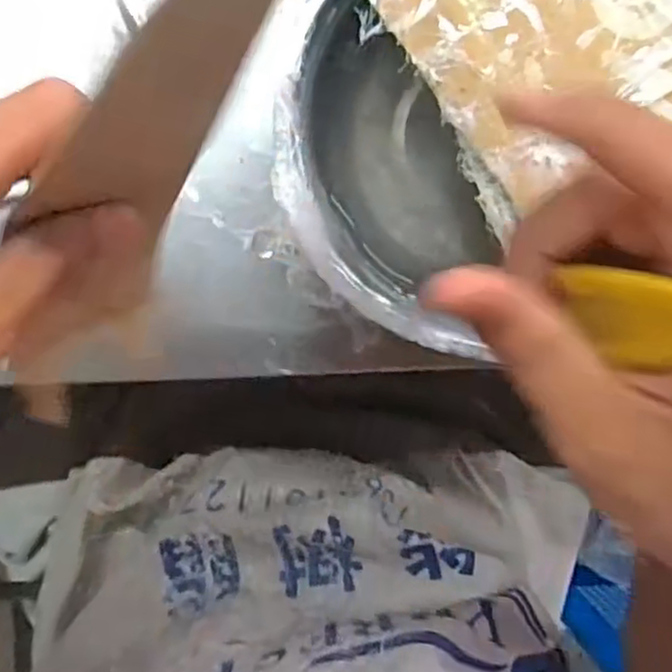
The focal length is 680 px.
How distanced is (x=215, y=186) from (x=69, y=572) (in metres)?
0.259

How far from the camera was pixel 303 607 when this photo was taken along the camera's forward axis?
40.1 cm

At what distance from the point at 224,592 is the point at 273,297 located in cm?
17.9

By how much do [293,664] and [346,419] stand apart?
186mm

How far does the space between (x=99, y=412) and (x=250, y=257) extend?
0.207 metres

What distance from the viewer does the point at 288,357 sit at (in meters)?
0.348

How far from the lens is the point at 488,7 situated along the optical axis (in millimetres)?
267

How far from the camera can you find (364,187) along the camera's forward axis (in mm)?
331

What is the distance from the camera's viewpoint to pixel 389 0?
0.269 metres

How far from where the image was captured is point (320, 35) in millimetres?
285

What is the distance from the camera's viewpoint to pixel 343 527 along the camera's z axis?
401mm

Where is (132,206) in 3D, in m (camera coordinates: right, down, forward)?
(-0.068, -0.045, 0.221)

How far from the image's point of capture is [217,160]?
1.092 feet

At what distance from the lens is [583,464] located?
18.1cm

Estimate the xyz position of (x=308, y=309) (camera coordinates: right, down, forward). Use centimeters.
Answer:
(-1.4, -1.6, 34.9)

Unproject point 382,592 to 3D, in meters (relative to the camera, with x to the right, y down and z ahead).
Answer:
(0.025, 0.135, 0.392)

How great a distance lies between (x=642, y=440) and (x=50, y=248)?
17.5 centimetres
